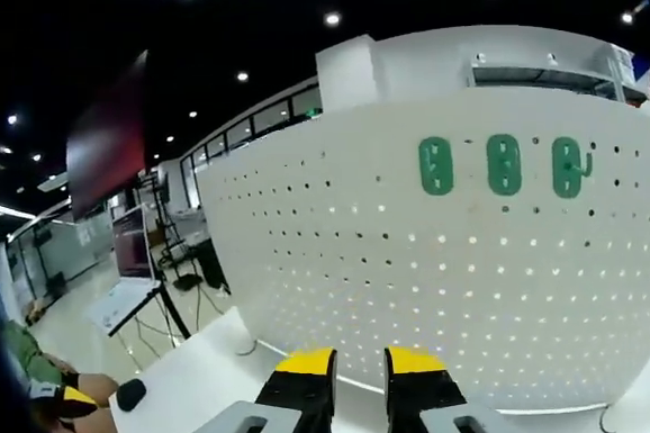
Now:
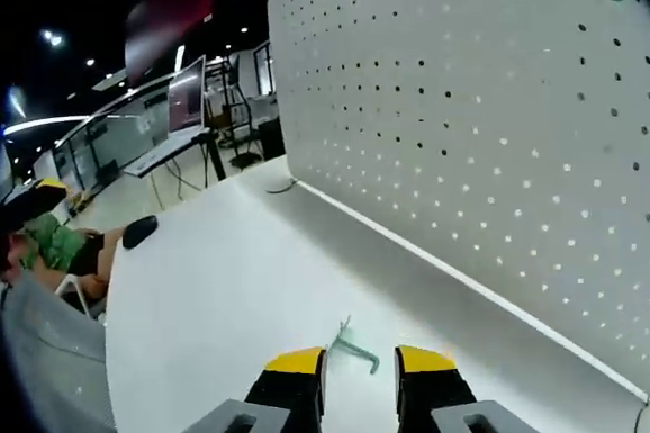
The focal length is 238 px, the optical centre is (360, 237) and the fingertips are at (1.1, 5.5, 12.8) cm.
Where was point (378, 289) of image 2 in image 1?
[360, 426]
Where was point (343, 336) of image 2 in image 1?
out of view
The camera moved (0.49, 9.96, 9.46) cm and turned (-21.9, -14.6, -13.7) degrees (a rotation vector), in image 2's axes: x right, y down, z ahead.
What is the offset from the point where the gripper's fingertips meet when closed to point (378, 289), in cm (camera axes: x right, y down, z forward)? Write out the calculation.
In image 1: (360, 426)
Lens distortion: too large to triangulate
Depth ~ 23.6 cm
Right of the camera = (x - centre x) * depth / focal length = (378 - 360) * 23.6 / 238 = 1.8 cm
Down from the camera = (y - centre y) * depth / focal length = (289 - 237) * 23.6 / 238 = 5.2 cm
From the fingertips = (right, down, depth) - fingertips = (1.8, 5.2, 23.6) - (1.1, 5.5, 12.8) = (0.7, -0.3, 10.8) cm
Is that point where the fingertips would close? no
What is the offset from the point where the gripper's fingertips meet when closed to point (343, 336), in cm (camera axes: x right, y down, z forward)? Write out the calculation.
In image 1: out of view, so can't triangulate
Depth ~ 19.6 cm
Right of the camera ~ -1.5 cm
Down from the camera ~ 8.7 cm
From the fingertips = (right, down, depth) - fingertips = (-1.5, 8.7, 19.6) - (1.1, 5.5, 12.8) = (-2.6, 3.2, 6.8) cm
Is that point where the fingertips would close? no
